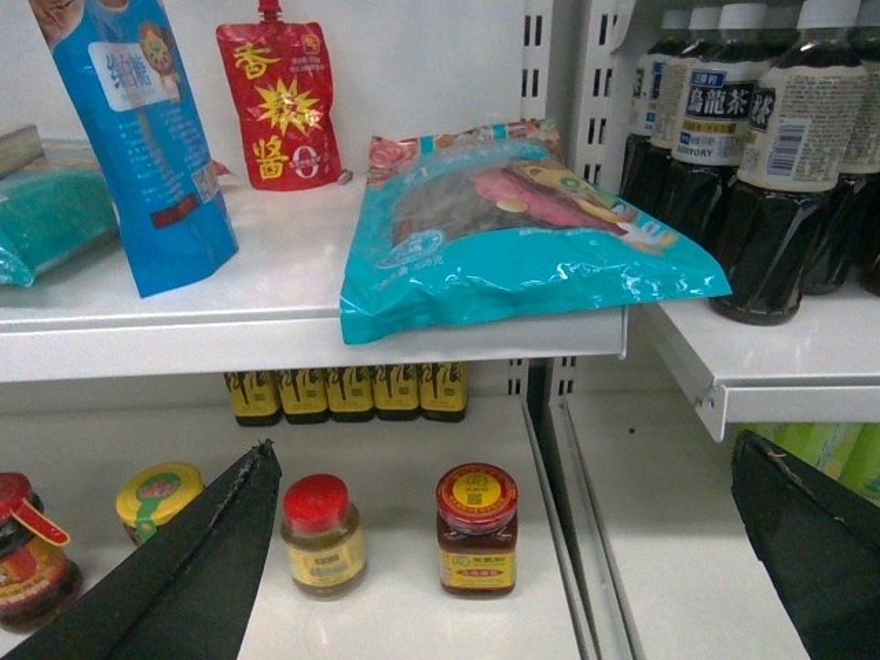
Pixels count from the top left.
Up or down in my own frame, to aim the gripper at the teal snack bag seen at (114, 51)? up
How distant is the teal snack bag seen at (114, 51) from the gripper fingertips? 32.8 cm
